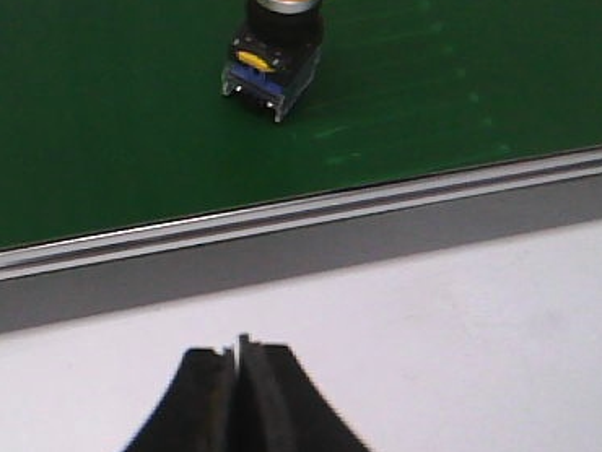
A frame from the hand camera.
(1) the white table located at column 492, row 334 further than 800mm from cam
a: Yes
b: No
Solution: b
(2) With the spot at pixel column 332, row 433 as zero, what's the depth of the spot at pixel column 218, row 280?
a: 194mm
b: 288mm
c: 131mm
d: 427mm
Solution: b
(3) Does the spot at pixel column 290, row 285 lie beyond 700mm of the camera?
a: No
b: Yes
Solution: a
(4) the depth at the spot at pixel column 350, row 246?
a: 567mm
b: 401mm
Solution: b
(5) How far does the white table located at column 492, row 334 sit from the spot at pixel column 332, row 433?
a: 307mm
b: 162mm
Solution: a
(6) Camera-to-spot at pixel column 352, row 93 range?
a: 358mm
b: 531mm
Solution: a
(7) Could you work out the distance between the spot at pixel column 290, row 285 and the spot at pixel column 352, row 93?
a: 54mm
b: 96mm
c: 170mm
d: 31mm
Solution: b
